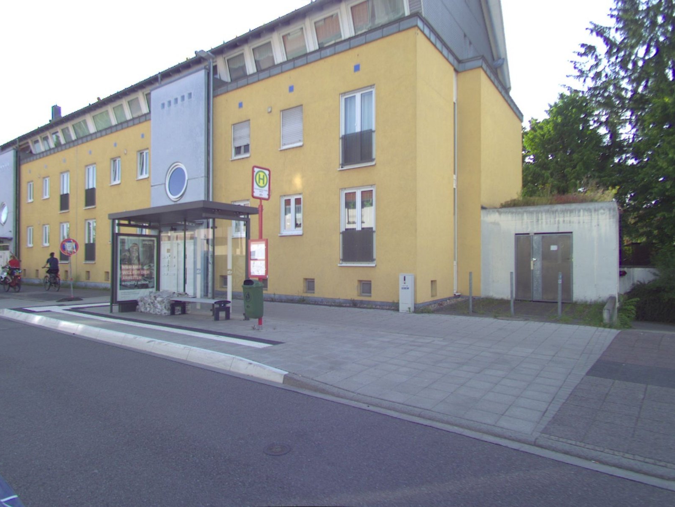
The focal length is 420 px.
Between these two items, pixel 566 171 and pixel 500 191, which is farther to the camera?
pixel 566 171

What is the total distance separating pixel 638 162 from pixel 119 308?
27.0 m

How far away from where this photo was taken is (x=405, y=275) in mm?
11392

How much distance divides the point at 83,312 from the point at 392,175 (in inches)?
365

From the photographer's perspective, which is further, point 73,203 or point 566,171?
point 566,171

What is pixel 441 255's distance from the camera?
12743 millimetres

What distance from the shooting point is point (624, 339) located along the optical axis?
725 centimetres

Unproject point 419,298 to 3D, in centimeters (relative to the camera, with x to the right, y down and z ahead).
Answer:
(213, 116, 1123)

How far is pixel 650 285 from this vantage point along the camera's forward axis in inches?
805

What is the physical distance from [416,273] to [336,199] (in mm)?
3245

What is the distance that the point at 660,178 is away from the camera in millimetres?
21473

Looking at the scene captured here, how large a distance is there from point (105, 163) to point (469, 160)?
55.9 ft

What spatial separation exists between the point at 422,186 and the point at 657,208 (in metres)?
17.0

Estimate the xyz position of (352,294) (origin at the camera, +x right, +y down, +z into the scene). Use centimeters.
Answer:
(41, 114, 1228)

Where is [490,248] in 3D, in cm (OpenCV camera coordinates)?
(480, -17, 1361)

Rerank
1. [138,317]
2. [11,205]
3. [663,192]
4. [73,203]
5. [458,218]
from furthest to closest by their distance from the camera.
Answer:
[11,205] → [73,203] → [663,192] → [458,218] → [138,317]

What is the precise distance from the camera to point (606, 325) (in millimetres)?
8877

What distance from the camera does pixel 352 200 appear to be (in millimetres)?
12756

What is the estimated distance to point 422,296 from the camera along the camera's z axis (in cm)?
1140

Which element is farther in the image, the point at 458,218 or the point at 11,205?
the point at 11,205

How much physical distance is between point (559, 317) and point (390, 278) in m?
4.01

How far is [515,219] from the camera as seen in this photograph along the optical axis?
13215 millimetres

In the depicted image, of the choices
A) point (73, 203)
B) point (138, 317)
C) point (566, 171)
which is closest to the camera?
point (138, 317)
